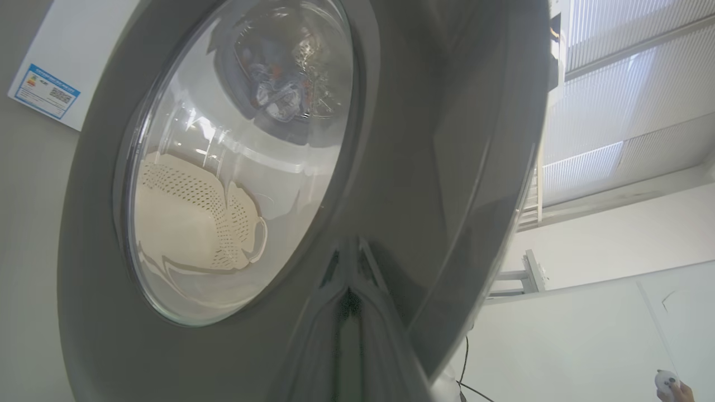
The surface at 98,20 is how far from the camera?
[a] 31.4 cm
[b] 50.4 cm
a

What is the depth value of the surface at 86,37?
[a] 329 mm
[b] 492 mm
a

